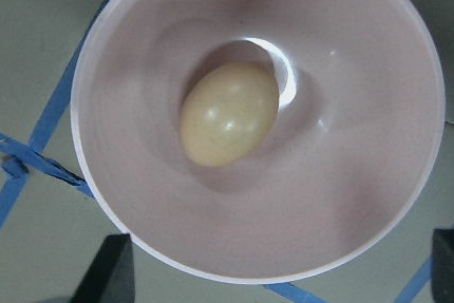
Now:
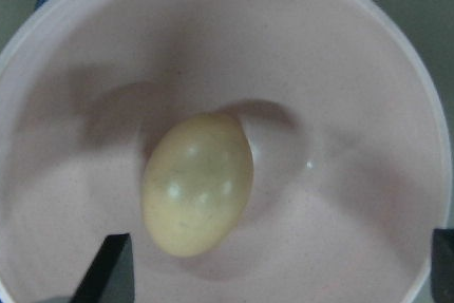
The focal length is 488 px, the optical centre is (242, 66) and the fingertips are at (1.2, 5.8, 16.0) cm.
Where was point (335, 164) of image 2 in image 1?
[337, 134]
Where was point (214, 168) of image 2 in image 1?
[250, 106]
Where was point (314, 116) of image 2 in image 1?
[334, 93]
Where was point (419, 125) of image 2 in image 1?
[420, 126]
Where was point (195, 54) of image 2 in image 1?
[260, 12]
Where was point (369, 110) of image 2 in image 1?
[381, 103]
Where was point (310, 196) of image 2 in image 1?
[308, 152]
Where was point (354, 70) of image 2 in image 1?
[383, 69]
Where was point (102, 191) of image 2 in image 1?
[150, 94]
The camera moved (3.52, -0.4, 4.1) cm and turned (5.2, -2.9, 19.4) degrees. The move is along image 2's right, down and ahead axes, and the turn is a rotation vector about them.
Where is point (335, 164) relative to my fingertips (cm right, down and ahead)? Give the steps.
Same point in image 1: (337, 134)
Lens distortion: small
With the camera's turn undone = (337, 134) rotated by (-5.2, 2.9, -19.4) degrees = (389, 139)
Parallax in x = 389 − 335 = 54 px
Pixels from centre = 389 − 242 = 147 px
Depth = (focal length × move right − pixels from centre × move ahead) ÷ parallax = (488 × 3.52 − 147 × 4.1) ÷ 54 = (1717.76 − 602.7) ÷ 54 = 1115.06 ÷ 54 = 20.6 cm
Right of the camera = (x − centre x) × depth ÷ focal length = (335 − 242) × 20.6 ÷ 488 = 3.9 cm
Down from the camera = (y − centre y) × depth ÷ focal length = (164 − 66) × 20.6 ÷ 488 = 4.1 cm
Offset = (right, down, depth) − fingertips = (3.9, 4.1, 20.6) − (1.2, 5.8, 16.0) = (2.7, -1.7, 4.6) cm
Between the fingers? no
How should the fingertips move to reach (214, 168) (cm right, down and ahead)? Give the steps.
Same point in image 1: (250, 106)
Lens distortion: small
With the camera's turn undone = (250, 106) rotated by (-5.2, 2.9, -19.4) degrees = (295, 141)
Parallax in x = 295 − 214 = 81 px
Pixels from centre = 295 − 242 = 53 px
Depth = (focal length × move right − pixels from centre × move ahead) ÷ parallax = (488 × 3.52 − 53 × 4.1) ÷ 81 = (1717.76 − 217.3) ÷ 81 = 1500.46 ÷ 81 = 18.5 cm
Right of the camera = (x − centre x) × depth ÷ focal length = (214 − 242) × 18.5 ÷ 488 = -1.1 cm
Down from the camera = (y − centre y) × depth ÷ focal length = (168 − 66) × 18.5 ÷ 488 = 3.9 cm
Offset = (right, down, depth) − fingertips = (-1.1, 3.9, 18.5) − (1.2, 5.8, 16.0) = (-2.3, -1.9, 2.5) cm
Between the fingers? no
